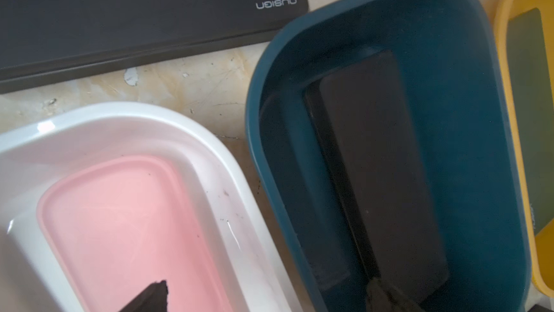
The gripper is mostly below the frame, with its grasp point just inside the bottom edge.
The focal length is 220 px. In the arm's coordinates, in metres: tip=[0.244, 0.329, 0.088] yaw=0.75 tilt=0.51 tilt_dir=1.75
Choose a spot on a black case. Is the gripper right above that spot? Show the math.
Black case: pixel (34, 36)
Going straight down, the gripper lands at: (239, 245)
Gap right in the image ≈ -0.104 m
Gap up in the image ≈ 0.112 m
Image right, in the arm's axes = (cos(yaw), sin(yaw)) = (cos(0.75), sin(0.75)) = (0.732, 0.682)
Image up, in the arm's axes = (-sin(yaw), cos(yaw)) = (-0.682, 0.732)
Move = gap right * image right + gap up * image up = -0.104 * (0.732, 0.682) + 0.112 * (-0.682, 0.732) = (-0.153, 0.011) m
Target = tip + move = (0.244, 0.329) + (-0.153, 0.011) = (0.091, 0.340) m
Length of the move = sqrt((-0.153)^2 + 0.011^2) = 0.153 m
Lined up (within 0.02 m)? 0.153 >= 0.02, so no
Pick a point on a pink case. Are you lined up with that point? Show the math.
Pink case: pixel (119, 225)
Going straight down, the gripper lands at: (239, 245)
Gap right in the image ≈ -0.074 m
Gap up in the image ≈ 0.022 m
Image right, in the arm's axes = (cos(yaw), sin(yaw)) = (cos(0.75), sin(0.75)) = (0.732, 0.682)
Image up, in the arm's axes = (-sin(yaw), cos(yaw)) = (-0.682, 0.732)
Move = gap right * image right + gap up * image up = -0.074 * (0.732, 0.682) + 0.022 * (-0.682, 0.732) = (-0.069, -0.034) m
Target = tip + move = (0.244, 0.329) + (-0.069, -0.034) = (0.175, 0.295) m
Length of the move = sqrt((-0.069)^2 + (-0.034)^2) = 0.077 m
Lined up (within 0.02 m)? 0.077 >= 0.02, so no
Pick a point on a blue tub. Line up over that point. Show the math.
Blue tub: pixel (431, 24)
Going straight down, the gripper lands at: (239, 245)
Gap right in the image ≈ 0.114 m
Gap up in the image ≈ 0.141 m
Image right, in the arm's axes = (cos(yaw), sin(yaw)) = (cos(0.75), sin(0.75)) = (0.732, 0.682)
Image up, in the arm's axes = (-sin(yaw), cos(yaw)) = (-0.682, 0.732)
Move = gap right * image right + gap up * image up = 0.114 * (0.732, 0.682) + 0.141 * (-0.682, 0.732) = (-0.013, 0.181) m
Target = tip + move = (0.244, 0.329) + (-0.013, 0.181) = (0.231, 0.510) m
Length of the move = sqrt((-0.013)^2 + 0.181^2) = 0.181 m
Lined up before moving (within 0.02 m)? 0.181 >= 0.02, so no
